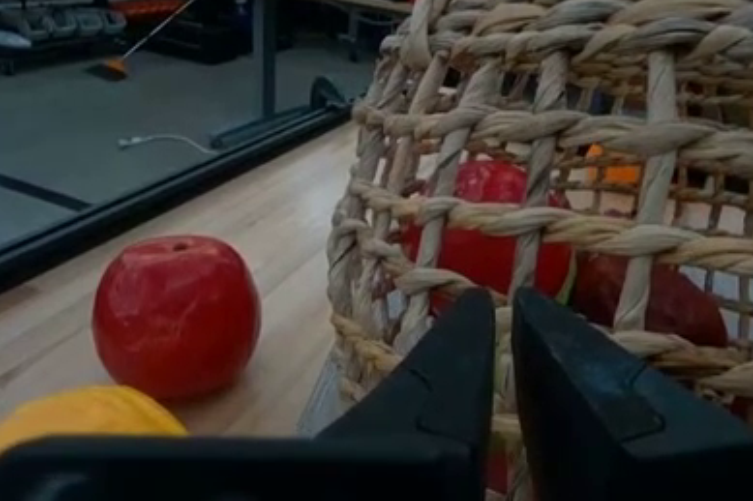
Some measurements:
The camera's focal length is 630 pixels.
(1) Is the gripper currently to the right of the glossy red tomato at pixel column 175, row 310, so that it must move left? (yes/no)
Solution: Yes.
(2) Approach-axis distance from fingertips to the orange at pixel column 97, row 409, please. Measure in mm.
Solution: 77mm.
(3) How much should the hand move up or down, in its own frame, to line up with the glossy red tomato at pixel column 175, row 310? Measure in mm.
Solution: 89mm down.
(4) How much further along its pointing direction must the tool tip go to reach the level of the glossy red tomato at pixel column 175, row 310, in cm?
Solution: 16.6cm.
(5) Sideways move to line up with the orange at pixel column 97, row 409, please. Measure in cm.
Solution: 13.0cm to the left.
